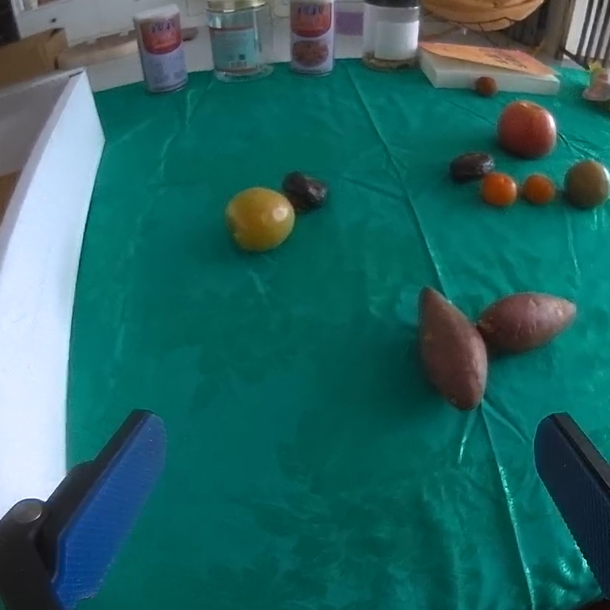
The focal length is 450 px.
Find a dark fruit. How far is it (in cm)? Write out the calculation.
Location: (306, 190)
Opposite edges: (282, 184), (324, 202)
Size in the image = sqrt((324 - 282)^2 + (202 - 184)^2) = 46 px
Real size: about 3.9 cm
Depth = focal length * real size / size in the image = 450 * 3.9 / 46 = 38.2 cm
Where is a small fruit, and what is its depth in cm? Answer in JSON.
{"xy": [484, 86], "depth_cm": 55.7}
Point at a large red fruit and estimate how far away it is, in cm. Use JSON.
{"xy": [528, 130], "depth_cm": 43.0}
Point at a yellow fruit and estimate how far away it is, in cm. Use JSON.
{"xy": [260, 219], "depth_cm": 32.4}
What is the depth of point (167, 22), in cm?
48.8
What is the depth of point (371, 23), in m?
0.571
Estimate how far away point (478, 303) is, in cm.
32.1
